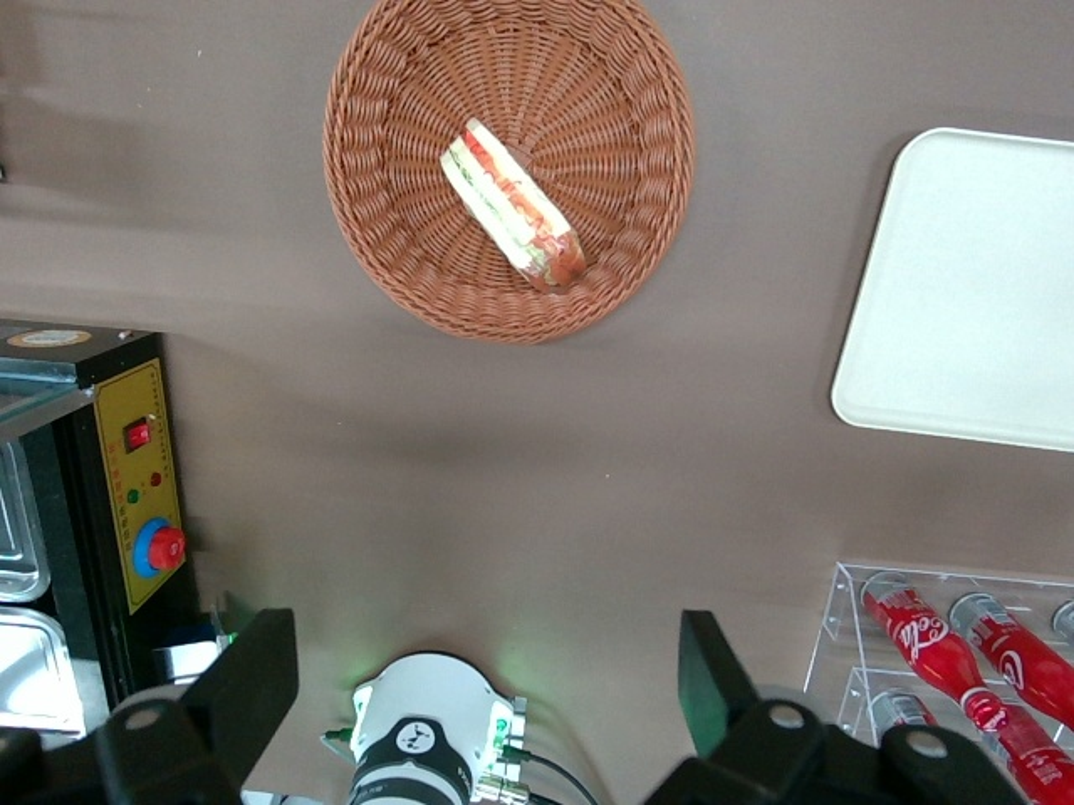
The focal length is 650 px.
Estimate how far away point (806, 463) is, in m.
0.645
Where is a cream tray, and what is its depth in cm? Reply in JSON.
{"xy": [965, 284], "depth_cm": 57.4}
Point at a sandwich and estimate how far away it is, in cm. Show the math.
Pixel: (512, 205)
Edge pixels: (484, 230), (537, 187)
Size in pixels = sqrt((537 - 484)^2 + (230 - 187)^2) = 68 px
Actual size ≈ 5.0 cm
Distance = focal length * actual size / size in pixels = 650 * 5.0 / 68 = 47.8 cm
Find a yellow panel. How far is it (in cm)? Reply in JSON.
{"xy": [135, 487], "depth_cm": 60.1}
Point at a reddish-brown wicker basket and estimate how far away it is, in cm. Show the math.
Pixel: (403, 101)
Edge pixels: (324, 171), (693, 171)
Size in pixels = 693 - 324 = 369 px
Actual size ≈ 29.3 cm
Distance = focal length * actual size / size in pixels = 650 * 29.3 / 369 = 51.6 cm
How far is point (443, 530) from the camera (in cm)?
69.2
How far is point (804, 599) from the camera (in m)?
0.700
